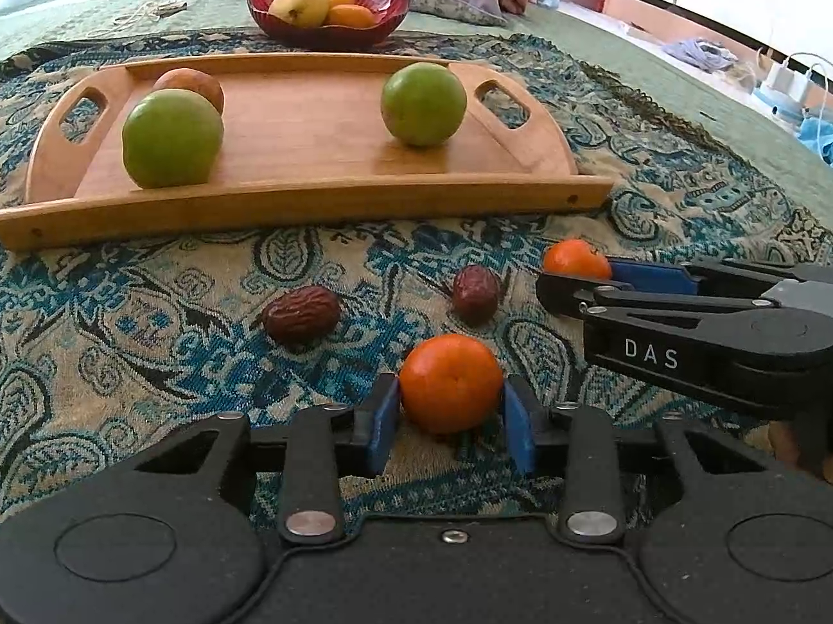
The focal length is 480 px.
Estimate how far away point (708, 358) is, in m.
0.12
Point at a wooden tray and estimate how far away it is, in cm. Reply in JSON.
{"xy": [308, 152], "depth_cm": 29.1}
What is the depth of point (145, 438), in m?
0.13
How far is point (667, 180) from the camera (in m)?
0.38
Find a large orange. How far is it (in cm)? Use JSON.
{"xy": [451, 378], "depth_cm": 13.9}
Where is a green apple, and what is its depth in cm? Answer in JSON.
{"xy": [173, 135], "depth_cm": 19.9}
